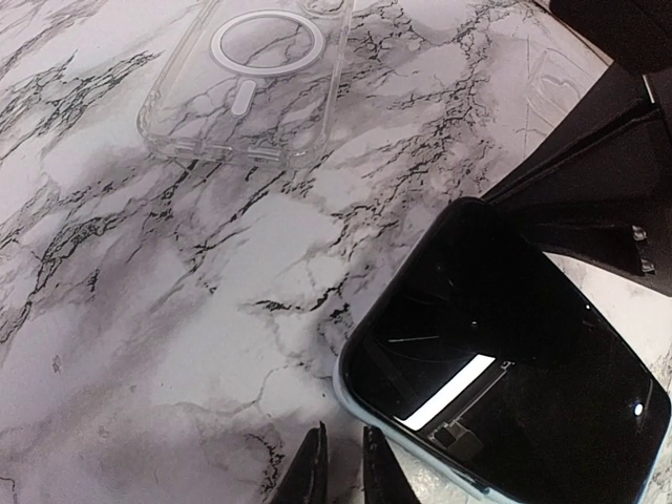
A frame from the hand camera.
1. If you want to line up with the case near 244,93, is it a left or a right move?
I'd say left.
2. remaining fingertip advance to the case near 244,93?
About 9 centimeters, forward only.
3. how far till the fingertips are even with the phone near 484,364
That'd be 1 centimeter.
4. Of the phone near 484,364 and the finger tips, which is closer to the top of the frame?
The phone near 484,364 is nearer the top of the frame than the finger tips.
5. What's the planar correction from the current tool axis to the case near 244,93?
It's 4 centimeters left and 9 centimeters up.
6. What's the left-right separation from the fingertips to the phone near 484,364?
It comes to 4 centimeters right.
